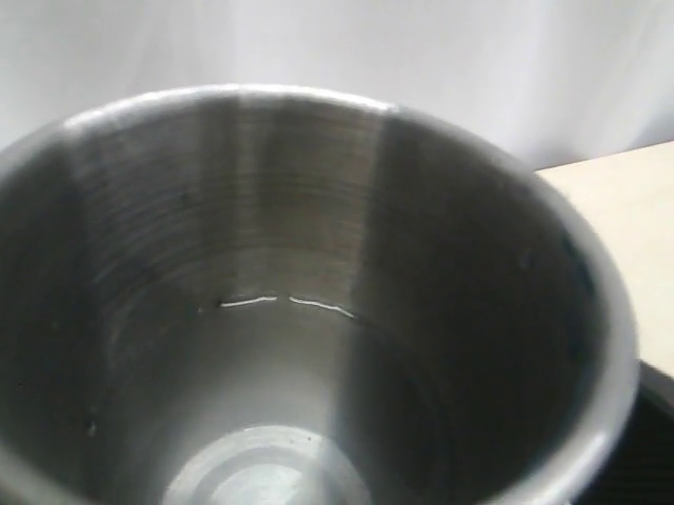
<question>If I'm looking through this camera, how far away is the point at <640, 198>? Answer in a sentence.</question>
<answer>As far as I can tell, the point at <640, 198> is 315 millimeters from the camera.</answer>
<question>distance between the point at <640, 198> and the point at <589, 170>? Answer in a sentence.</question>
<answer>As the crow flies, the point at <640, 198> to the point at <589, 170> is 37 millimeters.</answer>
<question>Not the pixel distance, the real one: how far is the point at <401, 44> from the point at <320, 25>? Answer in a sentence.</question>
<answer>The direct distance between the point at <401, 44> and the point at <320, 25> works out to 44 millimeters.</answer>
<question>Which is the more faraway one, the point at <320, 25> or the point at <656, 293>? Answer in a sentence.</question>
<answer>Ranking the point at <320, 25> and the point at <656, 293> by depth, the farther comes out as the point at <656, 293>.</answer>
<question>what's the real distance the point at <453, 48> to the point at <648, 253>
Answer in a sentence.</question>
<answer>The Euclidean distance from the point at <453, 48> to the point at <648, 253> measures 149 millimeters.</answer>
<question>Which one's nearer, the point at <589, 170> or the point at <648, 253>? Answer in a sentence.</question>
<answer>In the depth comparison of the point at <589, 170> and the point at <648, 253>, the closer one is the point at <648, 253>.</answer>
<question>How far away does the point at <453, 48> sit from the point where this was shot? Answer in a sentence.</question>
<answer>The estimated depth of the point at <453, 48> from the camera is 255 millimeters.</answer>
